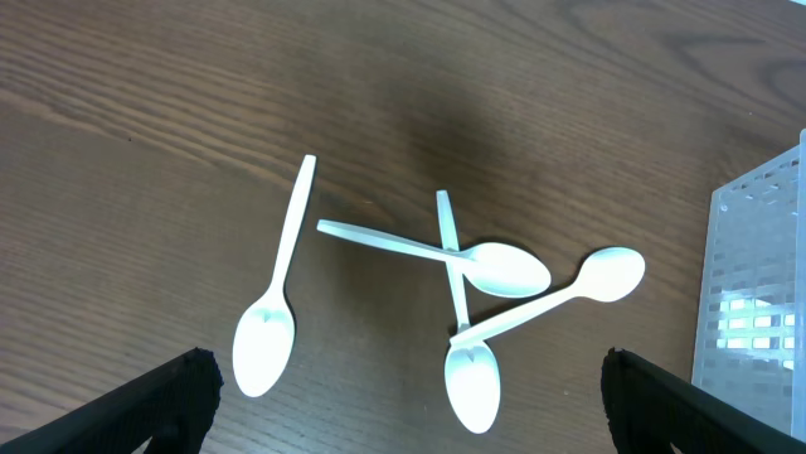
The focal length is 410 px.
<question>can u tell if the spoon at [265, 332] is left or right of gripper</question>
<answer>left</answer>
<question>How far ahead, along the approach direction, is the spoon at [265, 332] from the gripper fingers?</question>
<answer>137 mm</answer>
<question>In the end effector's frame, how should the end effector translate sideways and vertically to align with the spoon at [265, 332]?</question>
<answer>left 91 mm / down 105 mm</answer>
